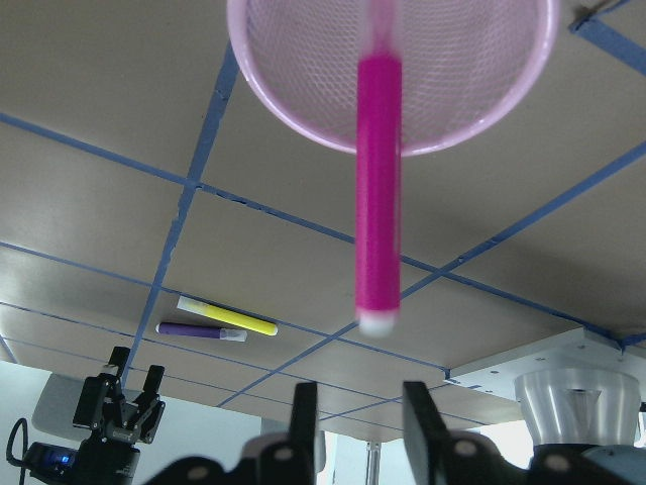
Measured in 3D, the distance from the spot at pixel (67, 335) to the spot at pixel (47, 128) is 59 cm.
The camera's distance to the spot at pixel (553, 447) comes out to 57 cm.
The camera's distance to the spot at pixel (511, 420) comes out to 93 cm.
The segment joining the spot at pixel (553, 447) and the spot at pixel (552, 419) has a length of 3 cm.
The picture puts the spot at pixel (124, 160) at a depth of 36 cm.
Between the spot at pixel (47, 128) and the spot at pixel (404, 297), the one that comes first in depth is the spot at pixel (47, 128).
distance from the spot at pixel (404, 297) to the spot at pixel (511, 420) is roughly 59 cm
